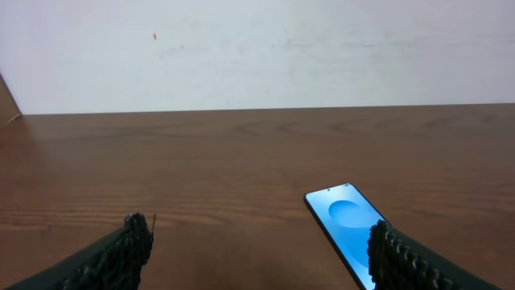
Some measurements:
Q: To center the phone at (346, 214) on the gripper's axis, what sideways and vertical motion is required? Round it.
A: Right: 10 cm / down: 14 cm
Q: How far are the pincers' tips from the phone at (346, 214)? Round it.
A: About 25 cm
